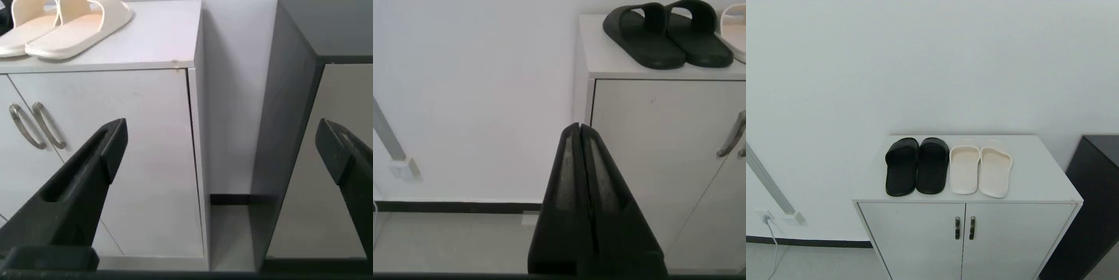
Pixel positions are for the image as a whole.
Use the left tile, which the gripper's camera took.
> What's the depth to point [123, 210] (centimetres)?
Approximately 75.2 centimetres.
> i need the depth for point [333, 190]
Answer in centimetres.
Its depth is about 53.6 centimetres.
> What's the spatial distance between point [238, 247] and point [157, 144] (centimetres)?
Roughly 61.9 centimetres.
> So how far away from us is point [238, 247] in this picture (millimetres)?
933 millimetres.
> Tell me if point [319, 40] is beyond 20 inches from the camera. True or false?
false
